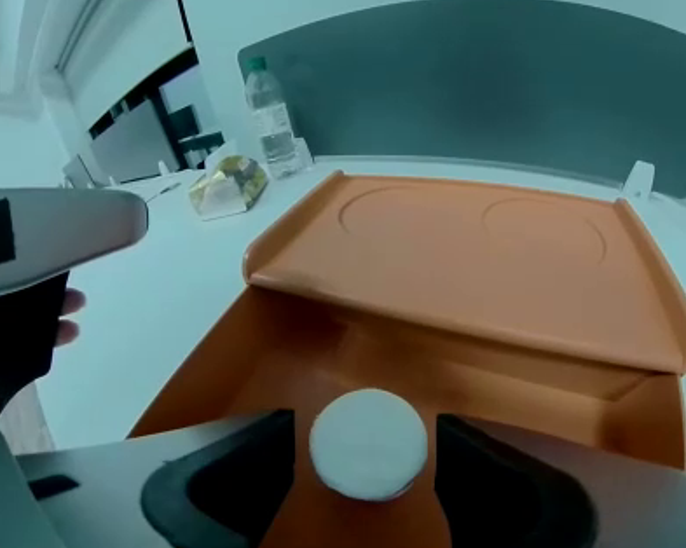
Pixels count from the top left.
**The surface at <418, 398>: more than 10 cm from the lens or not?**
yes

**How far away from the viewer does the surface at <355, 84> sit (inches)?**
about 15.9 in

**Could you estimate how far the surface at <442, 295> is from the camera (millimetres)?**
about 125 mm

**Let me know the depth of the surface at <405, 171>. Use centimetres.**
about 43.0 cm

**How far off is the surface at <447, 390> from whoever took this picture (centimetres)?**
about 15.0 cm

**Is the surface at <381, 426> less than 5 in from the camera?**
yes

